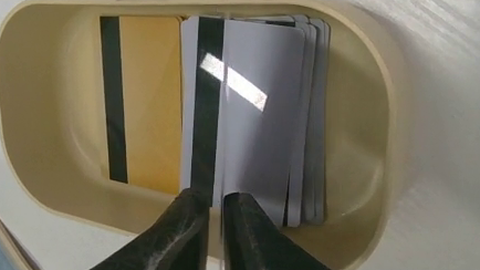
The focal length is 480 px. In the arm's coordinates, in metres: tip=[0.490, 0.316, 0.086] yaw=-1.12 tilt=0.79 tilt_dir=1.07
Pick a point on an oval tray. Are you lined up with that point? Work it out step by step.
Oval tray: at (361, 236)
Where the gripper would land if lowered vertically: (285, 149)
Offset right in the image ≈ 0.035 m
Offset up in the image ≈ -0.027 m
Image right, in the arm's axes = (cos(yaw), sin(yaw)) = (cos(-1.12), sin(-1.12)) = (0.436, -0.900)
Image up, in the arm's axes = (-sin(yaw), cos(yaw)) = (0.900, 0.436)
Move = offset right × image right + offset up × image up = 0.035 × (0.436, -0.900) + (-0.027) × (0.900, 0.436) = (-0.009, -0.043) m
Target = tip + move = (0.490, 0.316) + (-0.009, -0.043) = (0.481, 0.273) m
Distance to move = √((-0.009)² + (-0.043)²) = 0.044 m
Lined up (within 0.02 m)? 0.044 ≥ 0.02, so no
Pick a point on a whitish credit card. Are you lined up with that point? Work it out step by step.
Whitish credit card: at (256, 108)
Where the gripper would land if lowered vertically: (285, 149)
Offset right in the image ≈ -0.014 m
Offset up in the image ≈ 0.015 m
Image right, in the arm's axes = (cos(yaw), sin(yaw)) = (cos(-1.12), sin(-1.12)) = (0.436, -0.900)
Image up, in the arm's axes = (-sin(yaw), cos(yaw)) = (0.900, 0.436)
Move = offset right × image right + offset up × image up = -0.014 × (0.436, -0.900) + 0.015 × (0.900, 0.436) = (0.007, 0.019) m
Target = tip + move = (0.490, 0.316) + (0.007, 0.019) = (0.497, 0.335) m
Distance to move = √(0.007² + 0.019²) = 0.02025 m
Lined up (within 0.02 m)? 0.02025 ≥ 0.02, so no
